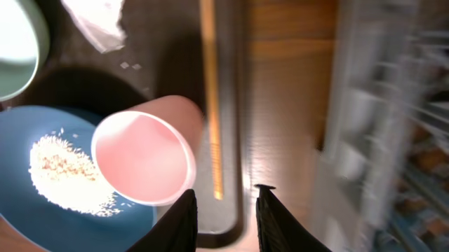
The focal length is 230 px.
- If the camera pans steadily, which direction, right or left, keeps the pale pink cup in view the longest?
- Left.
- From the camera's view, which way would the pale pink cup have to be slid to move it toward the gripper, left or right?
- Right.
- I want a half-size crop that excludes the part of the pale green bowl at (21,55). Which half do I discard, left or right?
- Left.
